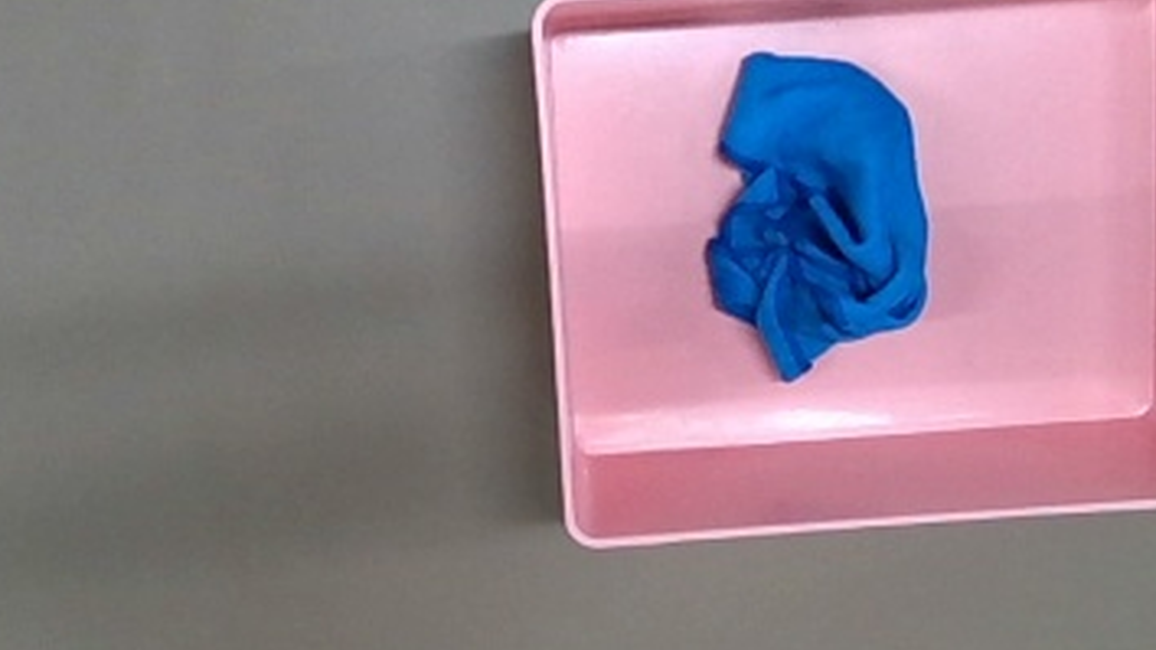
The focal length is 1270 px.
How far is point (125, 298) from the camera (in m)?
0.639
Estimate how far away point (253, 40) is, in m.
0.616
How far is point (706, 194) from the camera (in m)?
0.627
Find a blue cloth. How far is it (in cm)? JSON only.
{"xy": [821, 204], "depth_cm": 59.6}
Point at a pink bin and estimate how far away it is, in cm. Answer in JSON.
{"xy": [922, 478], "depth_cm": 59.3}
